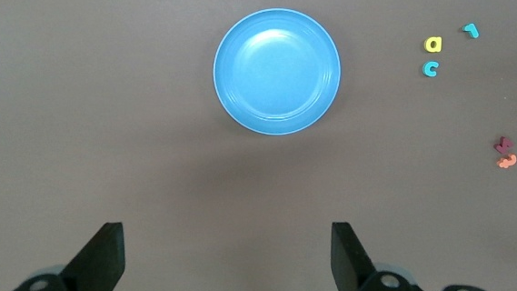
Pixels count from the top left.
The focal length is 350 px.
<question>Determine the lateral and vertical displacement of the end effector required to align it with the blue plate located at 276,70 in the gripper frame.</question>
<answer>51 millimeters right, then 69 millimeters up</answer>
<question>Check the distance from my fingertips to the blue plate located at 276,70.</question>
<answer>418 millimeters</answer>
